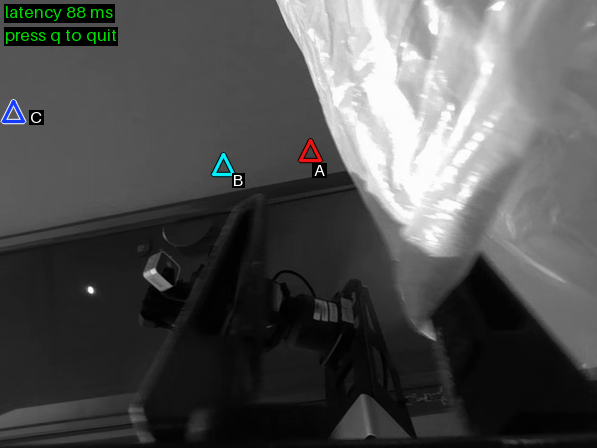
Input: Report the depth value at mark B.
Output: approximately 635 mm
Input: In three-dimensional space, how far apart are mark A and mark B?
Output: approximately 139 mm
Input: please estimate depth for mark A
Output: approximately 622 mm
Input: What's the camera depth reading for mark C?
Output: approximately 581 mm
